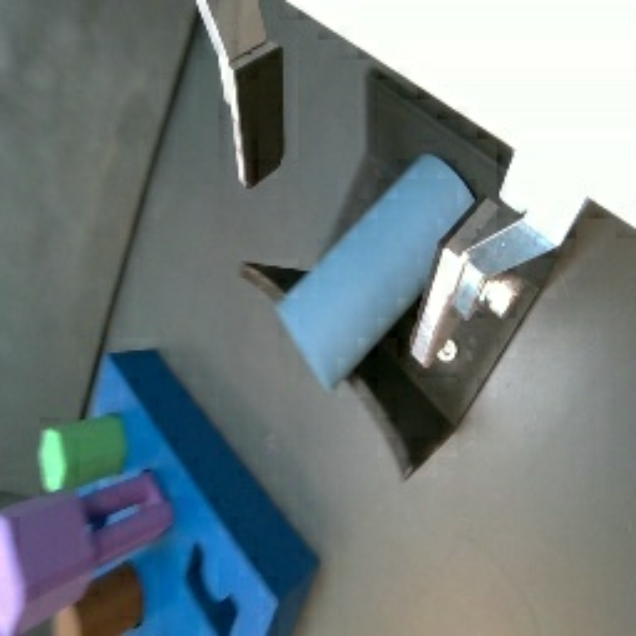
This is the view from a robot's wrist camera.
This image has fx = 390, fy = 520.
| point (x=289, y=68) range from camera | 0.291 m |
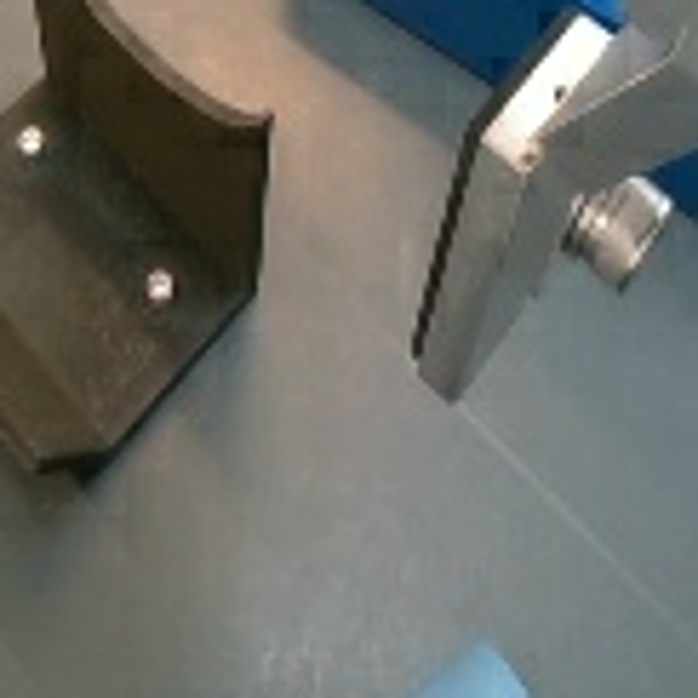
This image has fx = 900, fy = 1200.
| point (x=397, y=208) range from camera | 0.369 m |
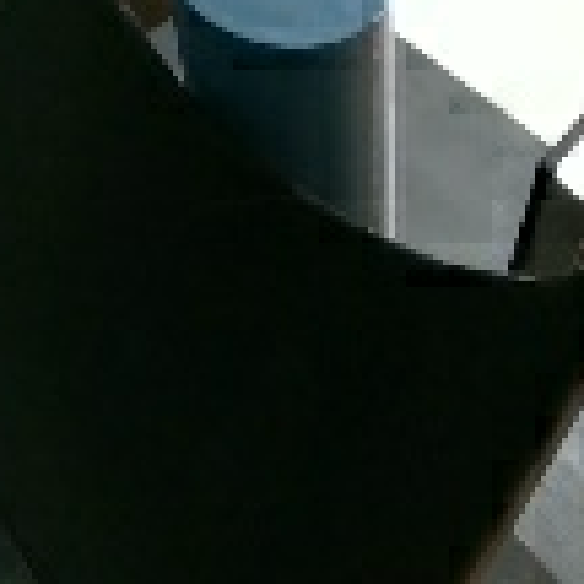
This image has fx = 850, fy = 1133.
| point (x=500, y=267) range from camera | 0.412 m |
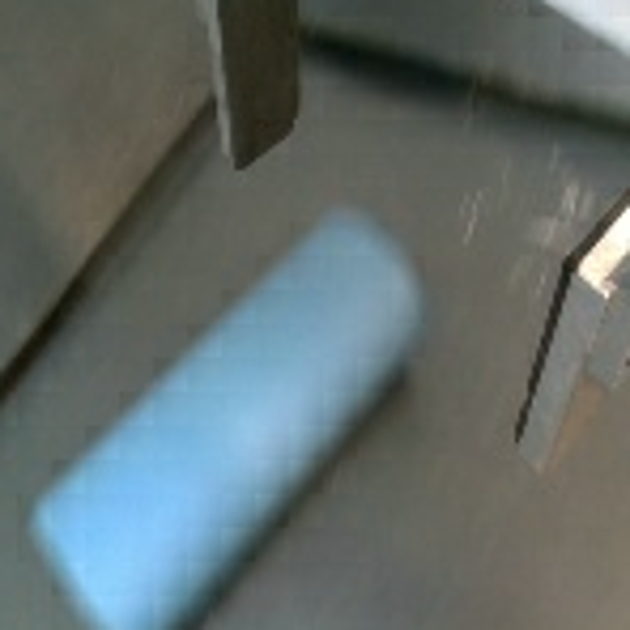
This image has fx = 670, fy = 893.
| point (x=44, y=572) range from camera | 0.173 m |
